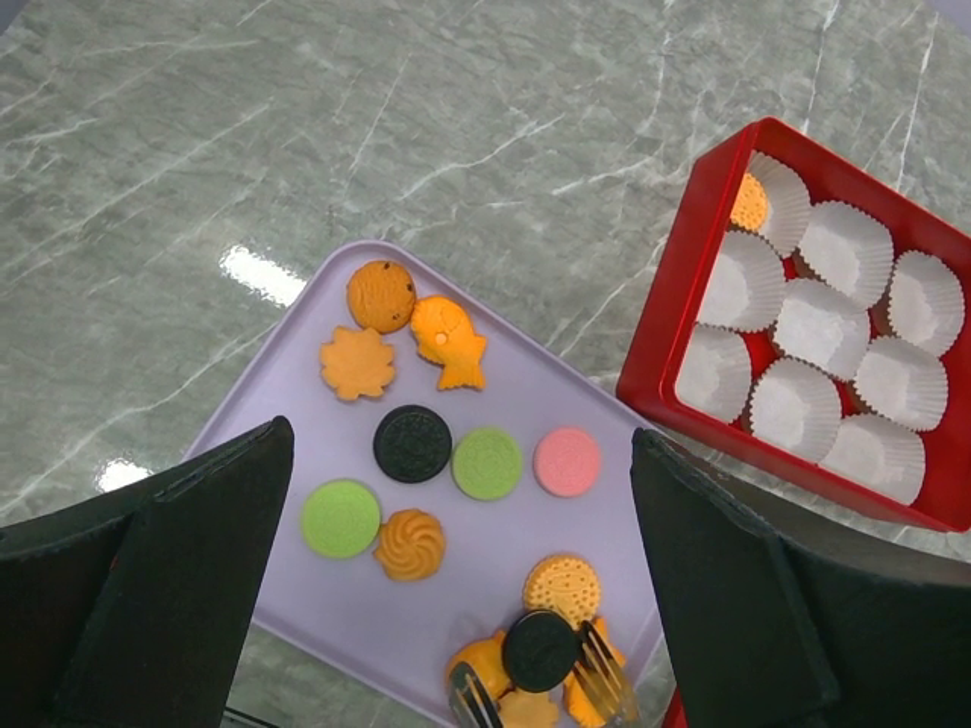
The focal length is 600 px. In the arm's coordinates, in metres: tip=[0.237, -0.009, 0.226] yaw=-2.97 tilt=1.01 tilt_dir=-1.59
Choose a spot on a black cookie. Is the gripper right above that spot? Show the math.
Black cookie: at (542, 651)
Where the gripper would land: (370, 431)
Offset right in the picture ≈ 0.101 m
Offset up in the picture ≈ -0.127 m
Picture right, in the arm's axes = (cos(yaw), sin(yaw)) = (cos(-2.97), sin(-2.97)) = (-0.985, -0.171)
Picture up, in the arm's axes = (-sin(yaw), cos(yaw)) = (0.171, -0.985)
Move = offset right × picture right + offset up × picture up = 0.101 × (-0.985, -0.171) + (-0.127) × (0.171, -0.985) = (-0.121, 0.108) m
New position = tip + move = (0.237, -0.009) + (-0.121, 0.108) = (0.116, 0.099) m
Distance to move = √((-0.121)² + 0.108²) = 0.162 m
Lined up (within 0.02 m)? 0.162 ≥ 0.02, so no
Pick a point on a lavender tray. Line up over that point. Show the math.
Lavender tray: at (290, 401)
Where the gripper would land: (370, 431)
Offset right in the picture ≈ -0.046 m
Offset up in the picture ≈ 0.016 m
Picture right, in the arm's axes = (cos(yaw), sin(yaw)) = (cos(-2.97), sin(-2.97)) = (-0.985, -0.171)
Picture up, in the arm's axes = (-sin(yaw), cos(yaw)) = (0.171, -0.985)
Move = offset right × picture right + offset up × picture up = -0.046 × (-0.985, -0.171) + 0.016 × (0.171, -0.985) = (0.048, -0.008) m
New position = tip + move = (0.237, -0.009) + (0.048, -0.008) = (0.285, -0.017) m
Distance to move = √(0.048² + (-0.008)²) = 0.049 m
Already lined up (within 0.02 m)? 0.049 ≥ 0.02, so no
